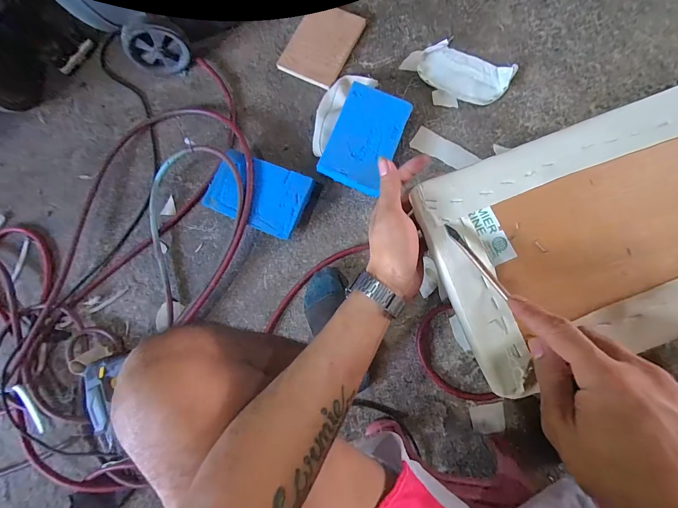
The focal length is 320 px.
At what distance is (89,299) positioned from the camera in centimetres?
72.6

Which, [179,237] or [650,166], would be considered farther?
[179,237]

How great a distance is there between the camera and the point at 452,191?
0.920 feet

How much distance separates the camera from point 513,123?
2.335 feet

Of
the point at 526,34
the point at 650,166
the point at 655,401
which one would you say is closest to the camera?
the point at 655,401

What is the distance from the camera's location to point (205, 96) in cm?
81.3

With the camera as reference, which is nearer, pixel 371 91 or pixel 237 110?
pixel 371 91

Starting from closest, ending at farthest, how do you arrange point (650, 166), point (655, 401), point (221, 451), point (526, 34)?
point (655, 401), point (221, 451), point (650, 166), point (526, 34)

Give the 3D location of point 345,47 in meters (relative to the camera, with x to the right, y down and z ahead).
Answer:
(0.014, -0.482, 0.737)

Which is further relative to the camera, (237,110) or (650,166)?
(237,110)

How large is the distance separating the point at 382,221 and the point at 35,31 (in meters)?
1.053

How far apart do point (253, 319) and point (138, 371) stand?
0.440 m

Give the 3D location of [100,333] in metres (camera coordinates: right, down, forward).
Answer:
(-0.535, 0.179, 0.708)

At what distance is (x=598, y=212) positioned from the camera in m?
0.270

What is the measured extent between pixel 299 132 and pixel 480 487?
762 millimetres

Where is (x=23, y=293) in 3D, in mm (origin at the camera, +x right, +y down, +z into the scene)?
(-717, 90, 719)

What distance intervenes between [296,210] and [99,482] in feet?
2.226

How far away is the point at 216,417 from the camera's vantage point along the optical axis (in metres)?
0.251

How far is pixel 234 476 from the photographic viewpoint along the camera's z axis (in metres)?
0.210

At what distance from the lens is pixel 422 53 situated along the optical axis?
0.739 metres

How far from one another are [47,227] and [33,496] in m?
0.582

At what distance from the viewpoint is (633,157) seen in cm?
27.4

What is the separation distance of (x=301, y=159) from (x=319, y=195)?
0.101 meters
